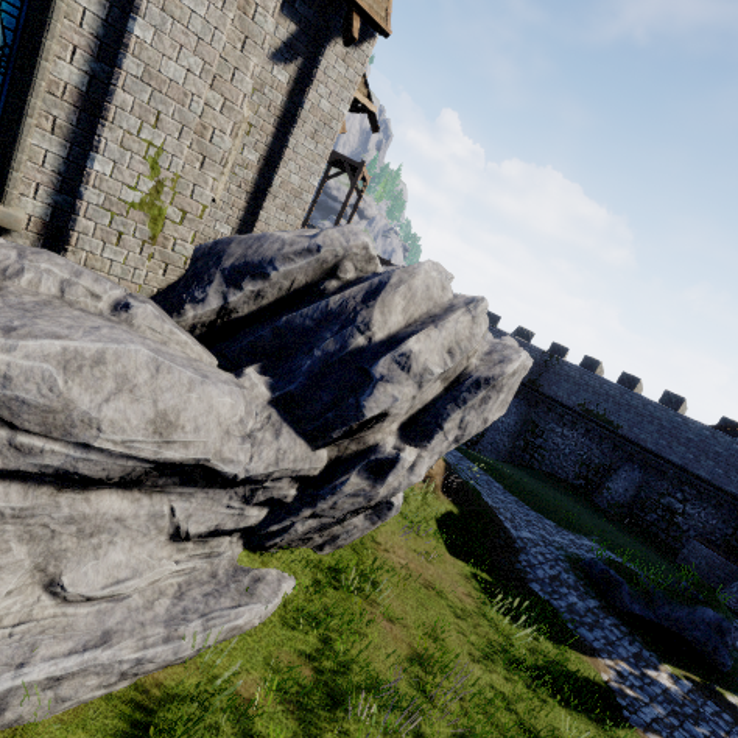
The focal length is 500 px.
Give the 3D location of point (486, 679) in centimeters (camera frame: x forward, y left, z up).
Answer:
(899, -221, -589)

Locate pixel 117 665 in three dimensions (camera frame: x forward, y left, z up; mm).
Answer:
(4833, 2627, -3101)

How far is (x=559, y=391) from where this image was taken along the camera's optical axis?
33.8 m

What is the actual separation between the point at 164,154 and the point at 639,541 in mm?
28235

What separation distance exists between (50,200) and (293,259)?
303 cm

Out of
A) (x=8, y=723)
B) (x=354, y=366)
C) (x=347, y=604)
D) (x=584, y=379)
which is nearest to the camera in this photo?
(x=8, y=723)

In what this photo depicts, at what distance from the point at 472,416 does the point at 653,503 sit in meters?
26.3

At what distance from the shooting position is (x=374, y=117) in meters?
11.3

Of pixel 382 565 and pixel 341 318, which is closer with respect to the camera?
pixel 341 318

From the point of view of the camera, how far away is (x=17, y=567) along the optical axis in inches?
175

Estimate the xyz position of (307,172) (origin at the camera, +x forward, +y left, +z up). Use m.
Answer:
(10.71, 1.30, 4.02)

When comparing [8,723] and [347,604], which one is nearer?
[8,723]

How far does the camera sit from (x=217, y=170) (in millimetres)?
6972

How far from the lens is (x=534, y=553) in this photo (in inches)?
611

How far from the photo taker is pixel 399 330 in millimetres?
7541

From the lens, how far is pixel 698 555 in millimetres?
24696

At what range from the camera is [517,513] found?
19.0 m

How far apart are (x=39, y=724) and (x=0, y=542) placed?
6.12 feet

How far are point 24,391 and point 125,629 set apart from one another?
2814 mm

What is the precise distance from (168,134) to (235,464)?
410 cm

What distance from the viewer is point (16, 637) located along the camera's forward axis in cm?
436

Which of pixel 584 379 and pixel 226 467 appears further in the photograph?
pixel 584 379

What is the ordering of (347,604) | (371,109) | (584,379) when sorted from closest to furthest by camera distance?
1. (347,604)
2. (371,109)
3. (584,379)
